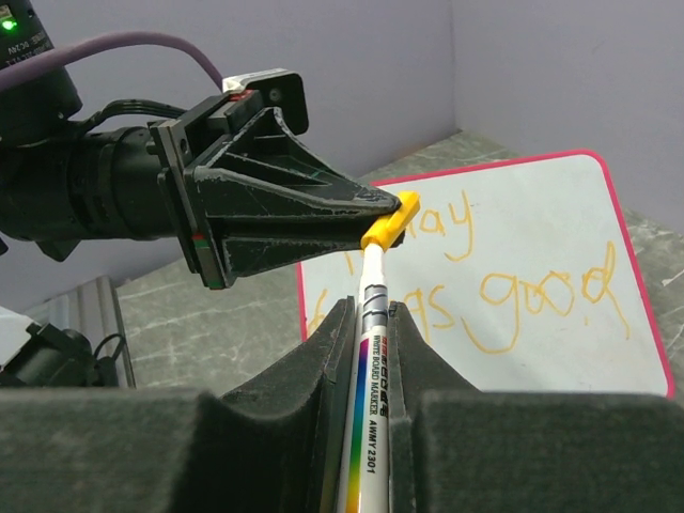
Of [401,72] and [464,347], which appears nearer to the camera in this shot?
[464,347]

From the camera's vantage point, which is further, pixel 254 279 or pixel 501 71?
pixel 501 71

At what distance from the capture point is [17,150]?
239 millimetres

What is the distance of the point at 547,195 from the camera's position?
0.478m

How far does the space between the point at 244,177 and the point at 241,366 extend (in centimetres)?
43.6

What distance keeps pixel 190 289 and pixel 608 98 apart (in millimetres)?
663

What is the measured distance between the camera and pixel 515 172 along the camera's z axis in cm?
49.3

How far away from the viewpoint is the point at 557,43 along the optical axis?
64.1cm

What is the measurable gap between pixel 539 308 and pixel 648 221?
31.1 cm

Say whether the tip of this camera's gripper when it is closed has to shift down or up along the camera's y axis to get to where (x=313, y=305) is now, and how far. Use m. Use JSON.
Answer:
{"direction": "down", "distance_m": 0.033}

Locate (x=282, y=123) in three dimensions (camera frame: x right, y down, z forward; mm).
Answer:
(-31, -72, 255)

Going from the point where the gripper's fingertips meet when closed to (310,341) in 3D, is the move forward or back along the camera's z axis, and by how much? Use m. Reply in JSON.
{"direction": "back", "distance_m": 0.039}

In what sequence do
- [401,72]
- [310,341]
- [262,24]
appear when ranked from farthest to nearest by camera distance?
[401,72] > [262,24] > [310,341]

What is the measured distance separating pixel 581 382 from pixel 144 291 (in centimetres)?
62.4

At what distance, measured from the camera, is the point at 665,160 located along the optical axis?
22.18 inches

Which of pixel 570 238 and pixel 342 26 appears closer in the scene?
pixel 570 238

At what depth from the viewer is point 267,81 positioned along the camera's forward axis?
0.295m

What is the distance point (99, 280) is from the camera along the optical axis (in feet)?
2.582

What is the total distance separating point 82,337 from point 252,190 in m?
0.406

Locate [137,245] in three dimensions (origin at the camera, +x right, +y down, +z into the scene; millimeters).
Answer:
(-331, -18, 792)

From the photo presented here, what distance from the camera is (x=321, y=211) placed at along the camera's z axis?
0.196 m

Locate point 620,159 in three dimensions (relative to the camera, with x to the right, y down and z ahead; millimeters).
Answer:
(401, -139, 626)

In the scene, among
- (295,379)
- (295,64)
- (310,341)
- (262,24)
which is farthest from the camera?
(295,64)

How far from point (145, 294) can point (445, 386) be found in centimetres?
73.0

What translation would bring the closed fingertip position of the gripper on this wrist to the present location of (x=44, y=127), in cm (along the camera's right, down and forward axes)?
(-14.7, -7.7, 7.8)

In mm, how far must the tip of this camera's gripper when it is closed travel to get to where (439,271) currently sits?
340

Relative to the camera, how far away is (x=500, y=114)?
32.22 inches
